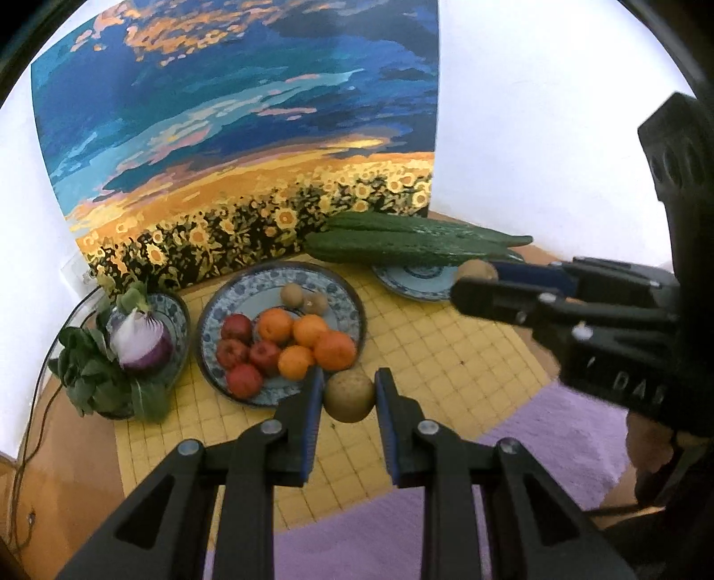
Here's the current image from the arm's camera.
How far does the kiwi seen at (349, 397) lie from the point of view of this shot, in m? About 0.108 meters.
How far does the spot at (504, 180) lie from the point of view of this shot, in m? About 0.337 meters.
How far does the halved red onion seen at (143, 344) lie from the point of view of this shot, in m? About 0.206 meters.
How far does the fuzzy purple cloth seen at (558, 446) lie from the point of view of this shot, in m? About 0.183 meters.
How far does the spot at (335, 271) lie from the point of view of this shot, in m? About 0.337 meters.
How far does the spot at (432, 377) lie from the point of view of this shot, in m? About 0.249 meters.
